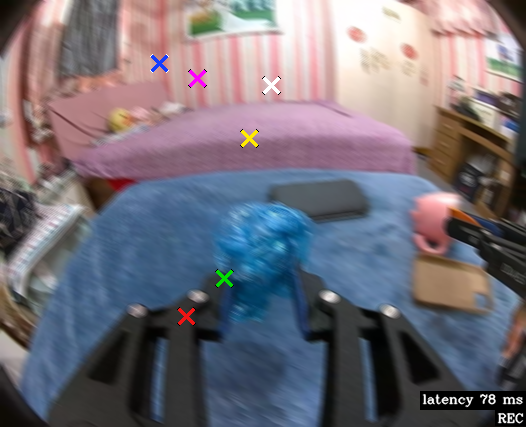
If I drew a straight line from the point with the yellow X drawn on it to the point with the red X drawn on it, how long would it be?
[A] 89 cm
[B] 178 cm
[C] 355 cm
A
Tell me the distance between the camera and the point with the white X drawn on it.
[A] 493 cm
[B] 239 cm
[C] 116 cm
B
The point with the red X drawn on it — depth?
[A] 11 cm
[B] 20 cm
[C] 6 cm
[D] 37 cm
C
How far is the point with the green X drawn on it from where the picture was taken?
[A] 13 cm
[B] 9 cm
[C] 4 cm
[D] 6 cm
B
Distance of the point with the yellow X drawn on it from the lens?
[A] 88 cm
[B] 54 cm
A
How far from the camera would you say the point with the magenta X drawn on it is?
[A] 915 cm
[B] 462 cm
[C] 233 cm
C
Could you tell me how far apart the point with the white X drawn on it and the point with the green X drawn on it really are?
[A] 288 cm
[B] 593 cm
A
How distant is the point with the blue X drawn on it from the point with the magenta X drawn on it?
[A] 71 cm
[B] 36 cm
A
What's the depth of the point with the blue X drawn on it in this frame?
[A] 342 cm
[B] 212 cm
B
